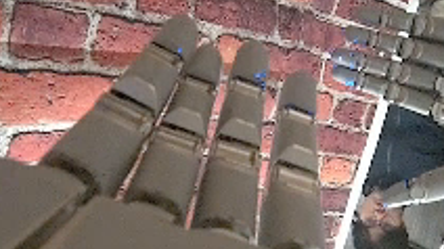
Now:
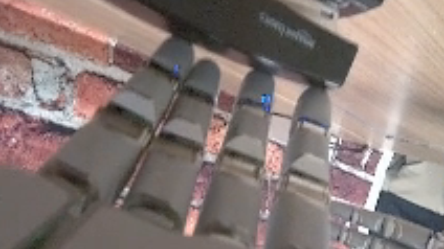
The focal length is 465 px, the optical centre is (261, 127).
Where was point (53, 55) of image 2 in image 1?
out of view
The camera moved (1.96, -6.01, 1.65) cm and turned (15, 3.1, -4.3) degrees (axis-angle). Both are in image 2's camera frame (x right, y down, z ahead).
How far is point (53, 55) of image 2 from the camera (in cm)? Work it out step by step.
In image 1: out of view, so can't triangulate
Depth by eye ≈ 56.5 cm
